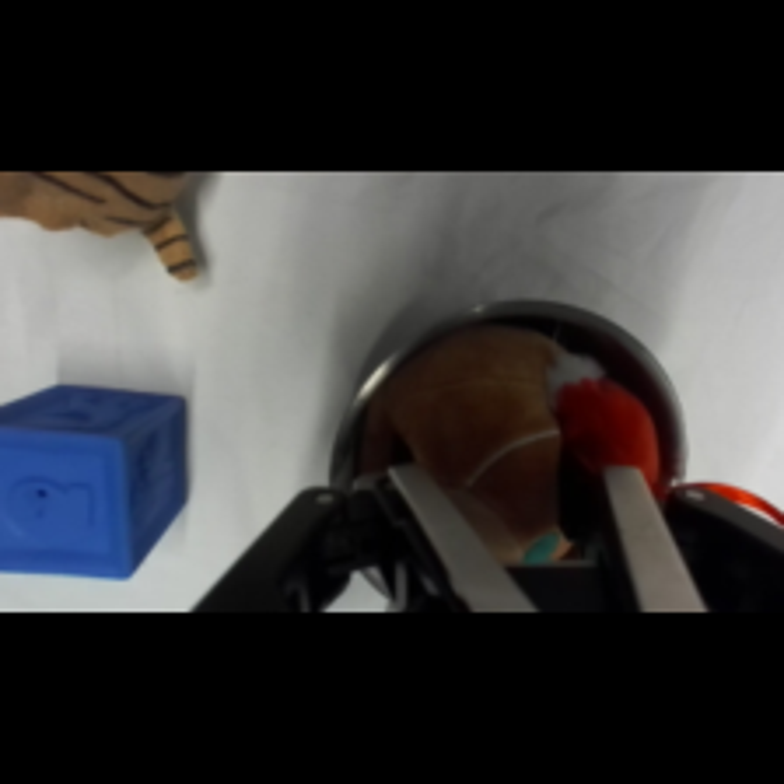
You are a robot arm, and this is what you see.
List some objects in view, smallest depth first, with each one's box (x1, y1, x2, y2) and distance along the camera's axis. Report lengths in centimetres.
1. striped tiger toy: [0, 172, 200, 280], 12.9 cm
2. blue cube: [0, 385, 186, 578], 14.1 cm

